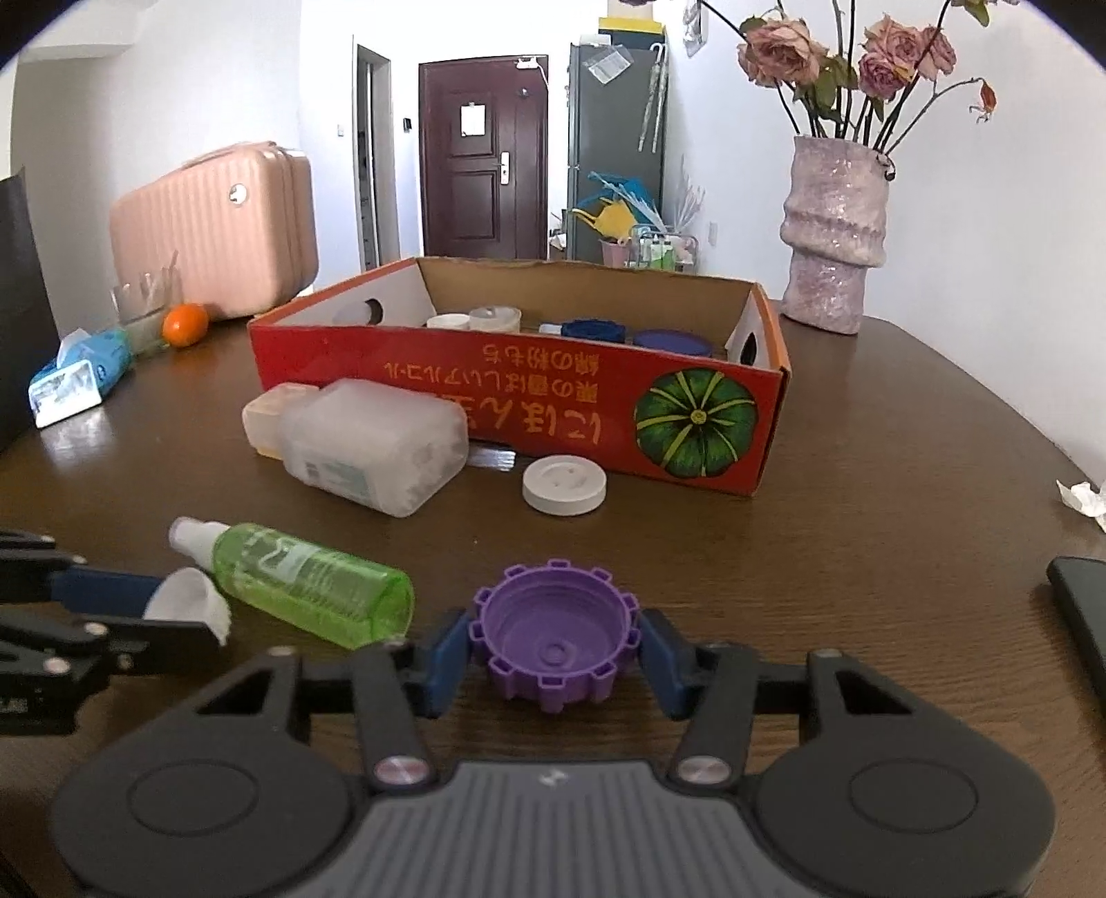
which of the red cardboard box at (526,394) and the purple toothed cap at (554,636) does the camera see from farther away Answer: The red cardboard box
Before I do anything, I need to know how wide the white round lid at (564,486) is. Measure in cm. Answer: 4.0 cm
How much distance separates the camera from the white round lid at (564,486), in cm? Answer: 24.5 cm
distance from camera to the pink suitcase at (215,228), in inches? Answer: 18.9 in
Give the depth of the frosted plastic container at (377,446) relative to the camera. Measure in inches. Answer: 8.7 in
